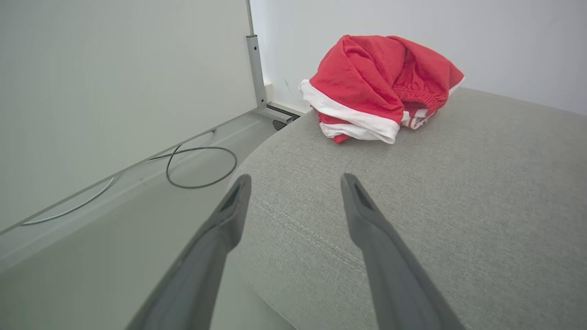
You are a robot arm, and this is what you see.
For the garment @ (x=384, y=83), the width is 15.8 cm.
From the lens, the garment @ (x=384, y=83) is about 25.7 cm away.
